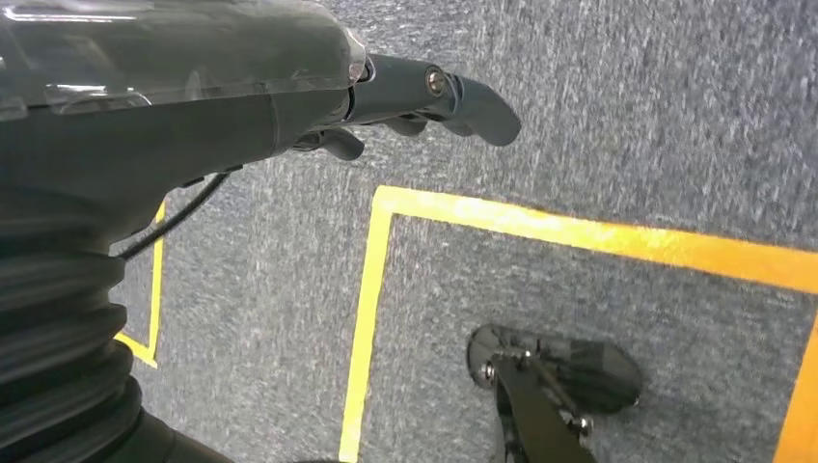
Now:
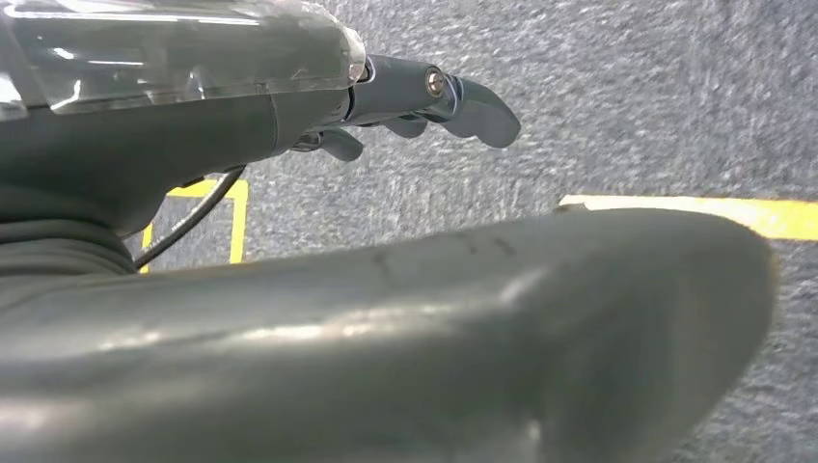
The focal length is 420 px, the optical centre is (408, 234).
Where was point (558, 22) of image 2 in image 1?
out of view
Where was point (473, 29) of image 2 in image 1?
out of view
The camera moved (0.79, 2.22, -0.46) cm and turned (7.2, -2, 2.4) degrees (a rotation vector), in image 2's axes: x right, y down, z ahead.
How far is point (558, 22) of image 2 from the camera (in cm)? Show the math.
Same point in image 1: out of view, so can't triangulate
Depth ≈ 26.2 cm
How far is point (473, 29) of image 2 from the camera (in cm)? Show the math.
Same point in image 1: out of view, so can't triangulate
Depth ≈ 29.5 cm
